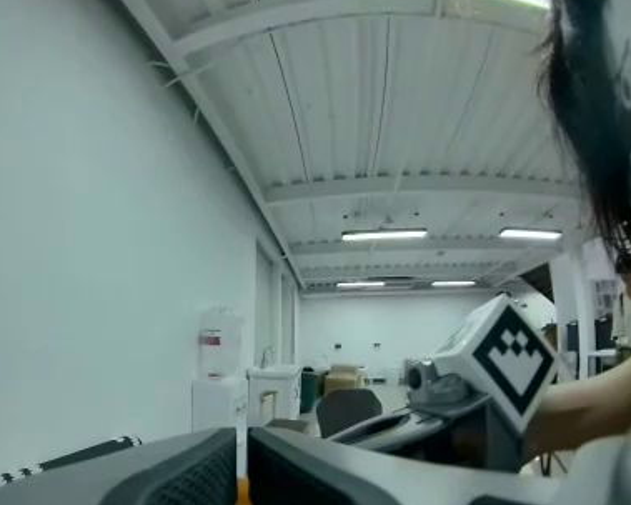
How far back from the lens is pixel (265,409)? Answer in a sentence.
Its depth is about 1.84m.

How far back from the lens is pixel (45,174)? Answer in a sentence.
Its depth is about 0.57m.

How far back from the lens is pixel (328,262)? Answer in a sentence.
Its depth is about 4.97m.

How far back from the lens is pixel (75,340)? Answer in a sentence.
Its depth is about 0.60m.

